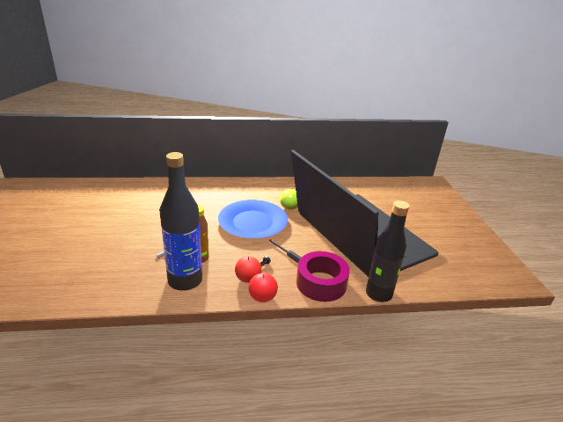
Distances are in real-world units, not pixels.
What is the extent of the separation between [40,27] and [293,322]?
3964 millimetres

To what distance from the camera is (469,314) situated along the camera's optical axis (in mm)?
1864

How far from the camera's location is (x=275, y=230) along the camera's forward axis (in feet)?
3.56

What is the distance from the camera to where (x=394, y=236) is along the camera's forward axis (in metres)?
0.83

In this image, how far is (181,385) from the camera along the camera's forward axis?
148.4 centimetres

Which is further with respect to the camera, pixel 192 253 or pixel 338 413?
pixel 338 413

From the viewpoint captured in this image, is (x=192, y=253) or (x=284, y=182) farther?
(x=284, y=182)

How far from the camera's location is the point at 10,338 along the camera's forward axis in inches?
63.25

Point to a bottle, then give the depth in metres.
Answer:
[180,229], 0.815 metres

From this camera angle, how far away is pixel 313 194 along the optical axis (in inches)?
41.21

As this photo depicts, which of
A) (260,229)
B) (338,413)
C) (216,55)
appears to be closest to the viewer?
(260,229)

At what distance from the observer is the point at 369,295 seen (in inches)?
36.10

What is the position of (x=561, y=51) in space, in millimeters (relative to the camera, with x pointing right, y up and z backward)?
(2059, 1173, -3072)

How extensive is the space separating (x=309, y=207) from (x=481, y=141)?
2992mm

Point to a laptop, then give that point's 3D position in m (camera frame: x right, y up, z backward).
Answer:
[347,217], at (0.149, -0.015, -0.938)

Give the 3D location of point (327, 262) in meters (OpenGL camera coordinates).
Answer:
(0.106, -0.118, -0.957)

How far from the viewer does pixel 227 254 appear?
3.321ft

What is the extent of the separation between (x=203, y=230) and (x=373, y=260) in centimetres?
37.7

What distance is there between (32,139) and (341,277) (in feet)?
3.40
